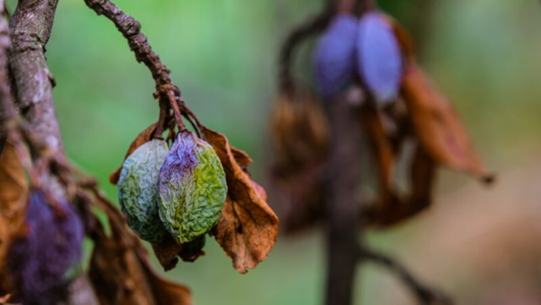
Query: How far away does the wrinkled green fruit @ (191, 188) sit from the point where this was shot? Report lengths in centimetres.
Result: It's 32.5 cm away.
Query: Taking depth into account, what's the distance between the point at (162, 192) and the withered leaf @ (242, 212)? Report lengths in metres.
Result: My estimate is 0.028 m.
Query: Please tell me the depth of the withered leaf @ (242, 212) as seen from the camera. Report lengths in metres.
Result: I'd estimate 0.336 m.
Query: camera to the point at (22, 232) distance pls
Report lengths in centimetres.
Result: 32.8 cm or so.
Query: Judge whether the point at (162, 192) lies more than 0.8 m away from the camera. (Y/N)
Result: N.
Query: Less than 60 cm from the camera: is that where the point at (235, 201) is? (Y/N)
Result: Y.
